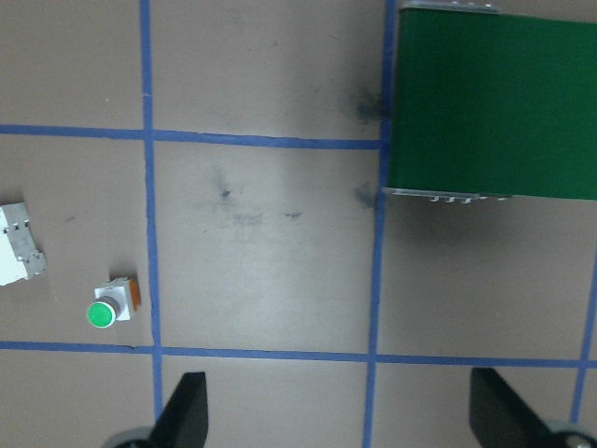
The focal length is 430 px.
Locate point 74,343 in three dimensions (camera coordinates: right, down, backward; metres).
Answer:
(-0.258, 0.138, -0.484)

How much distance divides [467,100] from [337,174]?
144 millimetres

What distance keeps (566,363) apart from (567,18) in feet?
1.219

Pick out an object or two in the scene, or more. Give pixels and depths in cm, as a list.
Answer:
- green conveyor belt (493,103): 37.2 cm
- white breaker block (18,255): 43.4 cm
- button (112,303): 42.2 cm

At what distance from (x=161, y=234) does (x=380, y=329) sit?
0.856 ft

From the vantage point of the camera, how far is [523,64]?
0.367 meters

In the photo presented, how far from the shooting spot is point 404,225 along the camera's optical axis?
461mm

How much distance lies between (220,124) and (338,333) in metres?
0.260

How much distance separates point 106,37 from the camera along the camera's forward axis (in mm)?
427

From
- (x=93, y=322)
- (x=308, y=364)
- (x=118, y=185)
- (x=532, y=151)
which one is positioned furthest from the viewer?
(x=308, y=364)

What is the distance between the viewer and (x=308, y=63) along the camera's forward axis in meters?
0.432

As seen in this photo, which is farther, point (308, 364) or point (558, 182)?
point (308, 364)

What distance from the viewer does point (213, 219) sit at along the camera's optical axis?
460 millimetres

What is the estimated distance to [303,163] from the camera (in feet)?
1.475

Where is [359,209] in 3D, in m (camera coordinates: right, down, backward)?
(0.059, -0.013, -0.458)

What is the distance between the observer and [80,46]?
42.8 cm

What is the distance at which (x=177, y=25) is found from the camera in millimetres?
426

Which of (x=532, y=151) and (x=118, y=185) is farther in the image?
(x=118, y=185)
